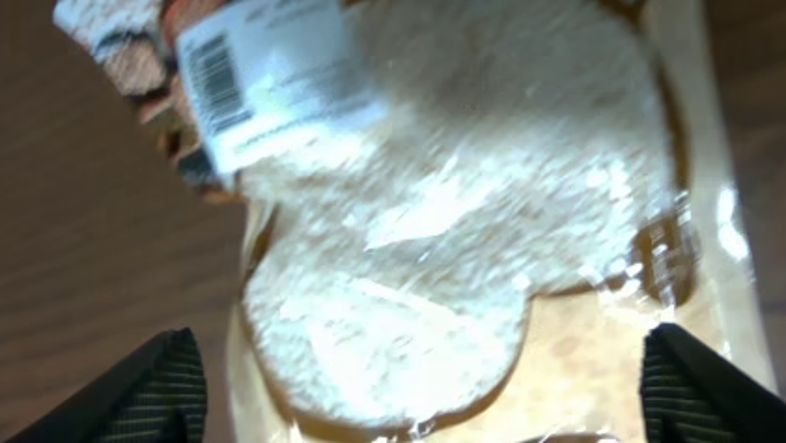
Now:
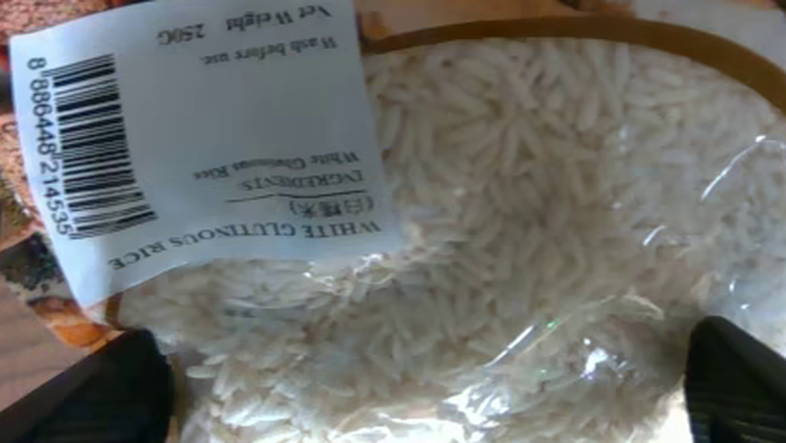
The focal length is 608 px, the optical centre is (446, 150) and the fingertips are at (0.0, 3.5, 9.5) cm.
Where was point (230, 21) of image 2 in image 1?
[276, 4]
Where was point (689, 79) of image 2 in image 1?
out of view
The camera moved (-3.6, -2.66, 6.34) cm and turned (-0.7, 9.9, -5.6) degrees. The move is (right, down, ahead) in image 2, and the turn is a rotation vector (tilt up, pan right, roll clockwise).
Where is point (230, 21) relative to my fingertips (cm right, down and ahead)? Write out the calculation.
In image 1: (276, 4)
Lens distortion: small
Corrected for the turn = (276, 4) rotated by (0.7, -9.9, 5.6) degrees = (172, -36)
Disparity in x = 172 − 230 = -58 px
Pixels from centre = 172 − 446 = -274 px
Depth = (focal length × move right − pixels from centre × move ahead) / disparity = (608 × (-3.6) − (-274) × 6.34) / (-58) = (-2188.8 − (-1737.16)) / (-58) = -451.64 / (-58) = 7.8 cm
Right of the camera = (x − centre x) × depth / focal length = (230 − 446) × 7.8 / 608 = -2.8 cm
Down from the camera = (y − centre y) × depth / focal length = (21 − 150) × 7.8 / 608 = -1.7 cm
From the fingertips = (right, down, depth) − fingertips = (-2.8, -1.7, 7.8) − (0.0, 3.5, 9.5) = (-2.8, -5.2, -1.7) cm
Between the fingers? no
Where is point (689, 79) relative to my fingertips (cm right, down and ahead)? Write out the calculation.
In image 1: out of view, so can't triangulate
Depth by eye ≈ 8.5 cm
Right of the camera = (x − centre x) × depth / focal length = (689 − 446) × 8.5 / 608 = 3.4 cm
Down from the camera = (y − centre y) × depth / focal length = (79 − 150) × 8.5 / 608 = -1.0 cm
From the fingertips = (right, down, depth) − fingertips = (3.4, -1.0, 8.5) − (0.0, 3.5, 9.5) = (3.4, -4.5, -1.0) cm
Between the fingers? no
